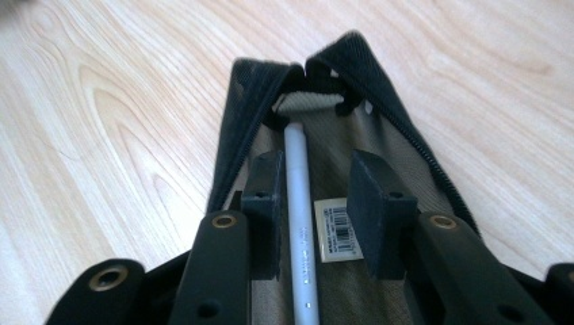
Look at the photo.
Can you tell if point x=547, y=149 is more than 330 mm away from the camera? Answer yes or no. No
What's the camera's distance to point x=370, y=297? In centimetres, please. 15.4
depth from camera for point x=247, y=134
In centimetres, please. 11.0
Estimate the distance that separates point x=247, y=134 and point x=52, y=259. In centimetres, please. 16.8
